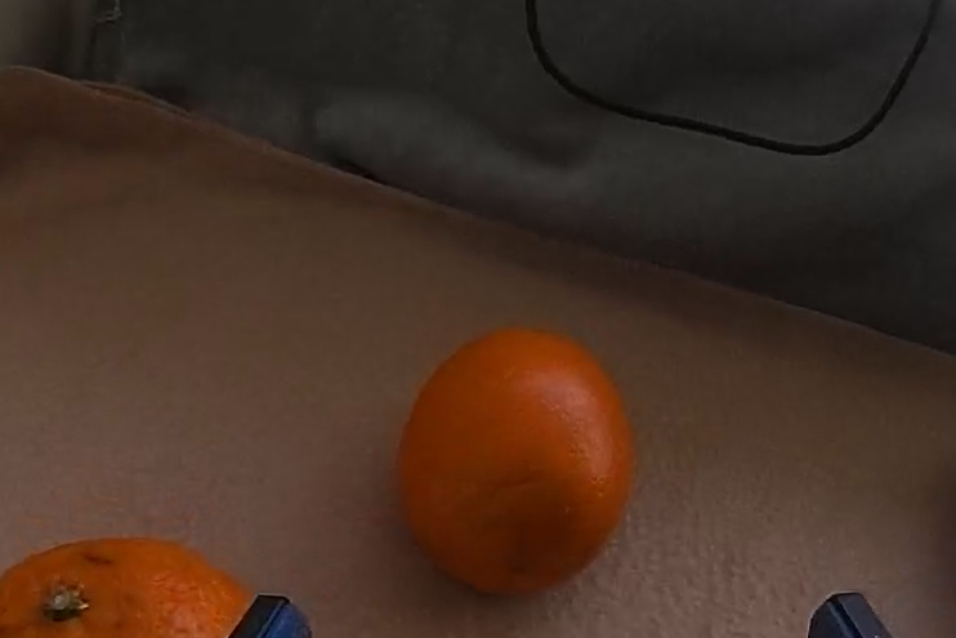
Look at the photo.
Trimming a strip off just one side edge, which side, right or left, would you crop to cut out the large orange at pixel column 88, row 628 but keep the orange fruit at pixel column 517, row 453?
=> left
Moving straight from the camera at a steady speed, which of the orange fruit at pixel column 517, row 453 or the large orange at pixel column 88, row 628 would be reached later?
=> the orange fruit
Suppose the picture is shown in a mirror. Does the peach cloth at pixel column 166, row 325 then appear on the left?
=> no
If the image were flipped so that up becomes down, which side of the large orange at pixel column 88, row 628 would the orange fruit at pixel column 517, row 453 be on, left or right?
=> right
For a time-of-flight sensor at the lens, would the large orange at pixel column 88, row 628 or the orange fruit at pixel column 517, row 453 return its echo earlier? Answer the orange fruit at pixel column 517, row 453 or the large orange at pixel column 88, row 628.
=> the large orange
